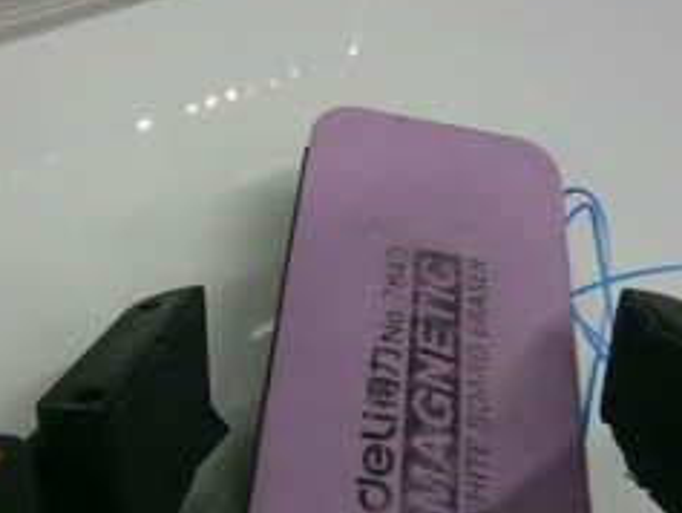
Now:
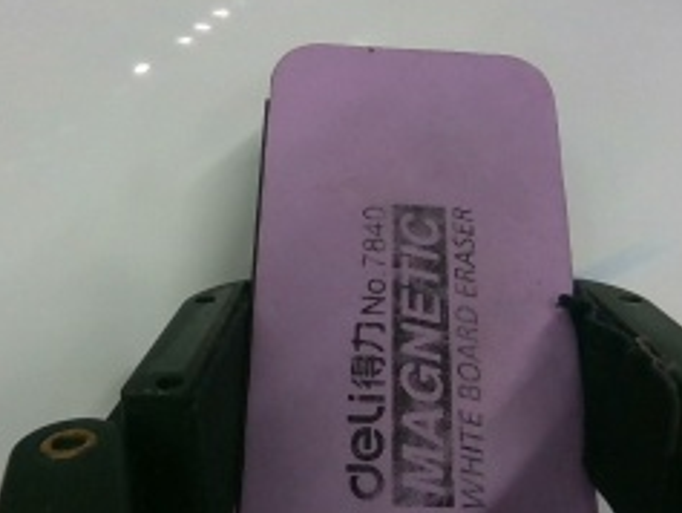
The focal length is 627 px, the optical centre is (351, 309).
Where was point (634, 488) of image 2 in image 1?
on the gripper
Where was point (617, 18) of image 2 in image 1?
out of view
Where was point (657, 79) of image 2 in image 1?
out of view
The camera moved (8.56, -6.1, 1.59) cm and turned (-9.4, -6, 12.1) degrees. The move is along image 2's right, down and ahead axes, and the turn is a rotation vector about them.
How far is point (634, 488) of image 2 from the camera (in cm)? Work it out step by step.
Same point in image 1: it moves with the camera, so can't triangulate
Depth by eye ≈ 7.2 cm
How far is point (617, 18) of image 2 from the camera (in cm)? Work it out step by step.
Same point in image 1: out of view, so can't triangulate
Depth by eye ≈ 15.3 cm
